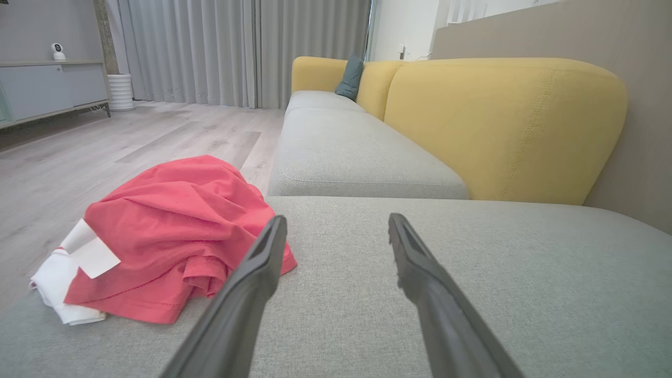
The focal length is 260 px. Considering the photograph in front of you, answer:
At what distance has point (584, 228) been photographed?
0.447 meters

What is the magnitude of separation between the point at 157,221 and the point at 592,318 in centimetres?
45.6

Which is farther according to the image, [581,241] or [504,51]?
[504,51]

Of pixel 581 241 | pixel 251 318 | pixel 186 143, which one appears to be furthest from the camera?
pixel 186 143

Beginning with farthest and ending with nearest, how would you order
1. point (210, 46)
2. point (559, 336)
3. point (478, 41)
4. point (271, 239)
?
1. point (210, 46)
2. point (478, 41)
3. point (559, 336)
4. point (271, 239)

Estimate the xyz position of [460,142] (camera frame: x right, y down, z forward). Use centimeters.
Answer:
(40.9, -19.1, 83.8)

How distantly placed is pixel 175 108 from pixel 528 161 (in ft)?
11.748

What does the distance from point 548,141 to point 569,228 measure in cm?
27.5

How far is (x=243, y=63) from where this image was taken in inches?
128.36

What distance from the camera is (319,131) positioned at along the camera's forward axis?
968mm

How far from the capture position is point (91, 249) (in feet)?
0.720

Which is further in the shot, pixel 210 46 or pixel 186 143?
pixel 210 46

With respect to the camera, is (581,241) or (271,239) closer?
(271,239)

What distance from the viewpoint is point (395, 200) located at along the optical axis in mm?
505

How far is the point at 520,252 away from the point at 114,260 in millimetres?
475

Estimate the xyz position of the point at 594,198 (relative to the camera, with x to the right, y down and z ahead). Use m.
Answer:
(0.752, -0.007, 0.714)

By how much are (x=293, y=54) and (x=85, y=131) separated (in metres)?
2.399

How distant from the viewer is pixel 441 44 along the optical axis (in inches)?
62.28

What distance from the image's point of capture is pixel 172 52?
3133 mm

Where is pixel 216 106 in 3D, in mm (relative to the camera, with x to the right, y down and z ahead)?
(-1557, -1223, 3311)

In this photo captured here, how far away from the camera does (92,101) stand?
214.9 centimetres

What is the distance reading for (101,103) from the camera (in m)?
2.248

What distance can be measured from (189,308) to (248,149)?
70.02 inches
